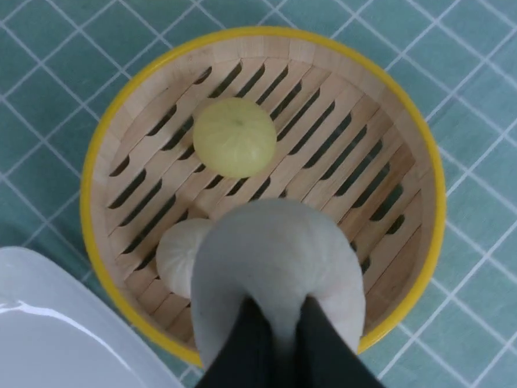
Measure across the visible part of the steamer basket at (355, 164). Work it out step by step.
Physical span ≈ 22.3 cm
Edge pixels: (81, 206), (442, 178)
Span in pixels = √((442 - 81)² + (206 - 178)²) = 362 px
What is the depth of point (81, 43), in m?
0.42
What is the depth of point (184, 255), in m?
0.32
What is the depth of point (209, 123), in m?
0.34
